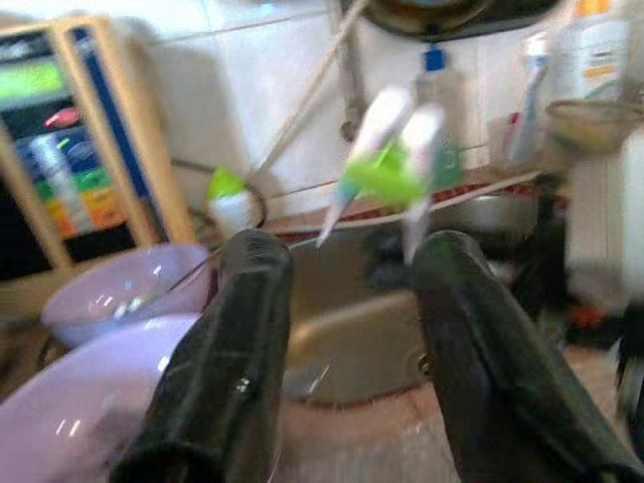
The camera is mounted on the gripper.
Input: What is the direct line distance between the surface at 318,147 and the surface at 316,41?
Output: Around 14.9 centimeters
Input: What is the direct line distance between the surface at 604,107 and the surface at 209,64?
Output: Around 54.9 centimeters
Input: What is the direct line distance between the surface at 28,57 and the surface at 199,115?
Output: Around 22.7 centimeters
Input: What distance separates the surface at 318,147 from the camera?
Output: Around 62.4 centimeters
Input: Distance of the surface at 360,423 from the lens?
Output: Around 26.0 centimeters
Input: Does the gap between the lens and the surface at 209,64 exceed 70 centimeters? True or false?
Output: False
Input: Under 29 centimeters from the camera, the surface at 28,57? True or false?
Output: False
